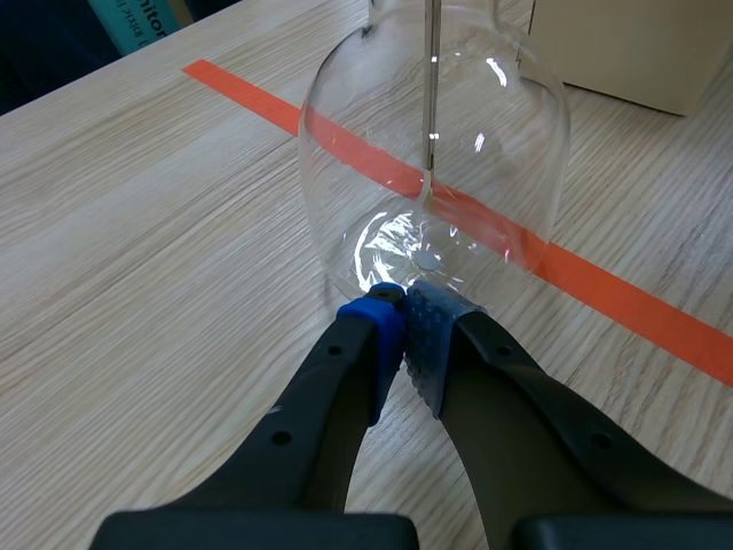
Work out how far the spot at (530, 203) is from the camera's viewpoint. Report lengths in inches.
About 6.1 in.
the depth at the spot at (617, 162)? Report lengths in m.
About 0.221 m.
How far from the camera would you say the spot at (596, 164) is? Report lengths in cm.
About 22.1 cm.
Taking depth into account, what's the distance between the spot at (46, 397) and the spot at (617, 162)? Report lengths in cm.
About 27.6 cm.
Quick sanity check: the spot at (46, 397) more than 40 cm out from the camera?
No.
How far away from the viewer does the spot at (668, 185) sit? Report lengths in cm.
About 20.8 cm.
